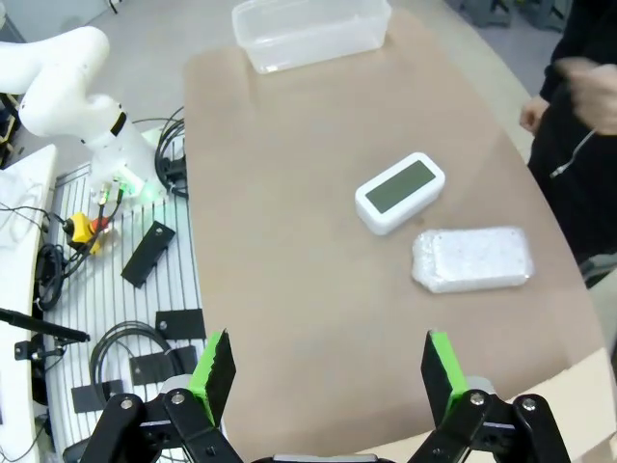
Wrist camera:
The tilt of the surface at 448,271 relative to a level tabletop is 1 degree.
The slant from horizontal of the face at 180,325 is 6 degrees.
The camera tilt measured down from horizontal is 64 degrees.
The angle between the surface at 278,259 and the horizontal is 0 degrees.
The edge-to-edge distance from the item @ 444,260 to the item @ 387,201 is 1.3 inches.
